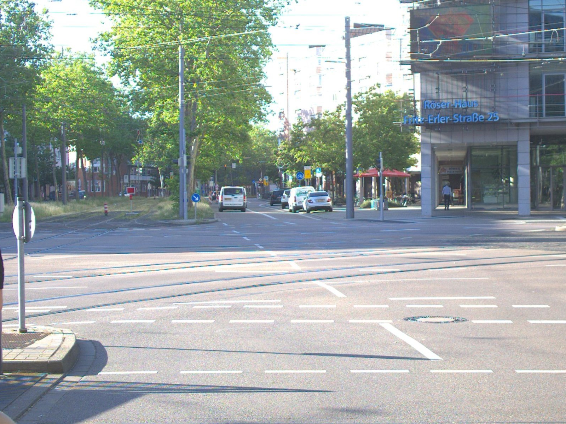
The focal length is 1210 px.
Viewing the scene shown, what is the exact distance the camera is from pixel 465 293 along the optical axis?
18.0 metres

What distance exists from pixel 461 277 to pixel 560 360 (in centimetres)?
966

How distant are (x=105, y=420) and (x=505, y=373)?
3.70m

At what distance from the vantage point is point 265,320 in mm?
14417

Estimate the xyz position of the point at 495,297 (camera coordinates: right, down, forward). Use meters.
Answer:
(3.04, 1.21, 17.33)

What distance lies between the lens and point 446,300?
16923mm

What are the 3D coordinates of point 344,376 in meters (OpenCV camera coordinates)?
(0.52, 1.38, 10.19)

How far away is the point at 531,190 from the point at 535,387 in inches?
2136

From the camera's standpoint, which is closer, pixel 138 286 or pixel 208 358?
pixel 208 358

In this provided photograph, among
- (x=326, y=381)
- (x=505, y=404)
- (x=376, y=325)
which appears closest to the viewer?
(x=505, y=404)

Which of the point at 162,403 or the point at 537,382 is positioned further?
the point at 537,382

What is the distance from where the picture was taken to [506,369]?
10.6m

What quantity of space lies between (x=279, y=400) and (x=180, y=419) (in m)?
1.02

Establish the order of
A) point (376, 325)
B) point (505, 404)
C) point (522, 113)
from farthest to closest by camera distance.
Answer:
point (522, 113), point (376, 325), point (505, 404)

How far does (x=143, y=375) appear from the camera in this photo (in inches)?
401

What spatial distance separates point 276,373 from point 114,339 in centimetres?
304

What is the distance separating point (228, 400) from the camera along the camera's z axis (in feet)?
29.2

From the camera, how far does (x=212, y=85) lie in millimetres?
65966

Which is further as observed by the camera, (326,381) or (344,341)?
(344,341)

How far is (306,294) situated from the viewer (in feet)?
59.2

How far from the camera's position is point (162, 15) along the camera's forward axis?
68.0 m

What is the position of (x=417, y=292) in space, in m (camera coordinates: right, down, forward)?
(2.02, 1.20, 18.17)

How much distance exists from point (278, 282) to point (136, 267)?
5124 mm
